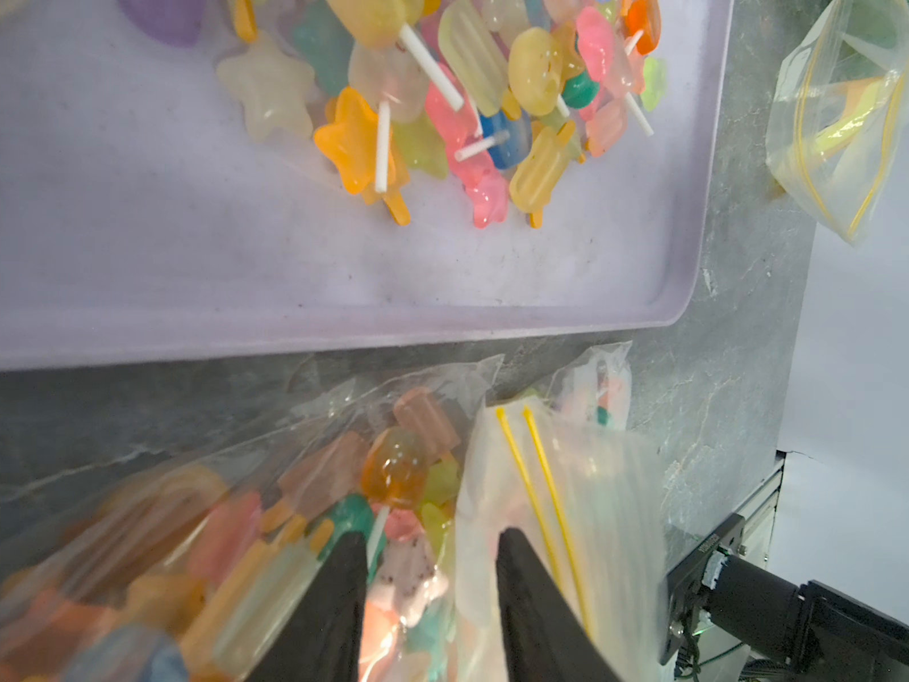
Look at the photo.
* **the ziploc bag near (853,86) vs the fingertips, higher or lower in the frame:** higher
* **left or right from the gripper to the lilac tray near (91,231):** left
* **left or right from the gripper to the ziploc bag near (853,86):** right
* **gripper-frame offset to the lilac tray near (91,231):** left 3 in, then up 3 in, then forward 1 in
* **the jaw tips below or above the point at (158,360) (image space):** below
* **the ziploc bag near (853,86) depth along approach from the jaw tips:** 11 in
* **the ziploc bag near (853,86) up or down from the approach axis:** up
